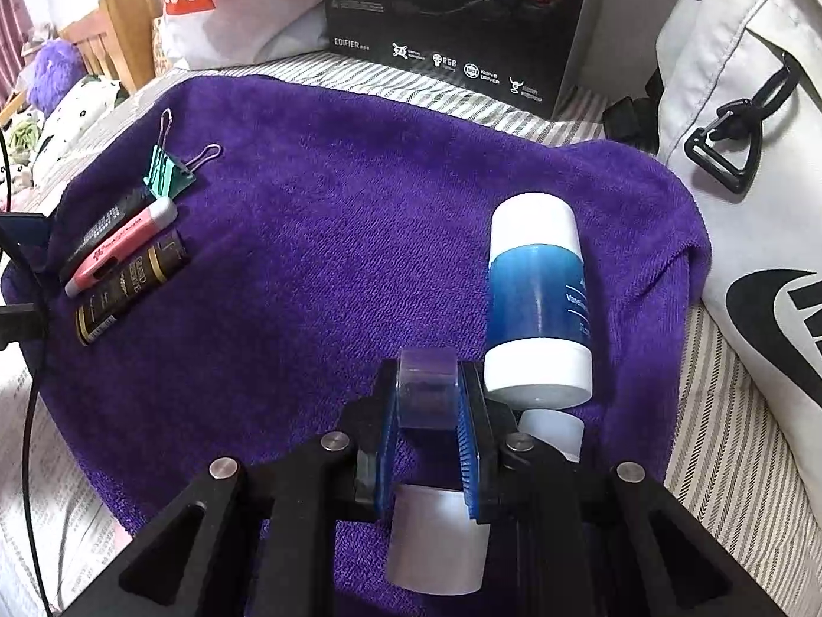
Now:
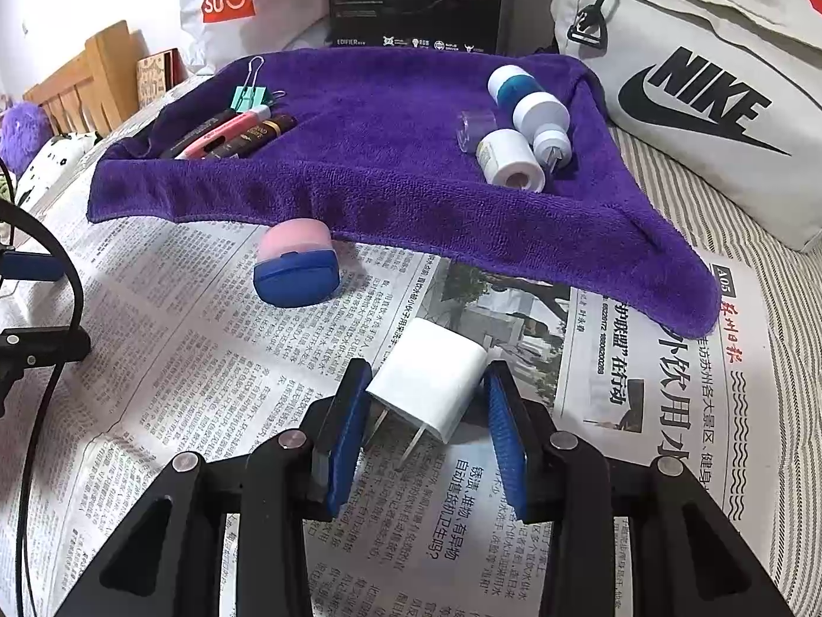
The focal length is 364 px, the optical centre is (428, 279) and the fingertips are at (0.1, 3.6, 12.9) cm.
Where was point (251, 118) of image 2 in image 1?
[146, 228]
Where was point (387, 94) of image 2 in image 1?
[353, 180]
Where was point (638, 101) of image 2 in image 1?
[761, 317]
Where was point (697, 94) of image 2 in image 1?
out of view
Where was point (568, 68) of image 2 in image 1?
[669, 215]
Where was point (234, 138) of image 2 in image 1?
[117, 274]
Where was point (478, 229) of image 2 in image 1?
out of view
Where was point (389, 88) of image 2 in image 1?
[358, 168]
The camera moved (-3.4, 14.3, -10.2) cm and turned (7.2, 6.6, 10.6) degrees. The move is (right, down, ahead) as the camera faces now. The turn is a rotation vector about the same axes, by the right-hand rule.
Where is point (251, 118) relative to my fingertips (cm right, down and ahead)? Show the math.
In image 1: (146, 228)
Lens distortion: too large to triangulate
Estimated depth ≈ 23.5 cm
Right of the camera ≈ -13.5 cm
Down from the camera ≈ -12.3 cm
Offset = (right, down, depth) - fingertips = (-13.5, -12.3, 23.5) - (0.1, 3.6, 12.9) = (-13.6, -15.9, 10.6) cm
Would closing now pinch that exact spot? no
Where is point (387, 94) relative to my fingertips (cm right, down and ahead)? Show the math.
In image 1: (353, 180)
Lens distortion: too large to triangulate
Estimated depth ≈ 27.4 cm
Right of the camera ≈ -3.4 cm
Down from the camera ≈ -15.4 cm
Offset = (right, down, depth) - fingertips = (-3.4, -15.4, 27.4) - (0.1, 3.6, 12.9) = (-3.5, -19.0, 14.5) cm
Would closing now pinch that exact spot? no
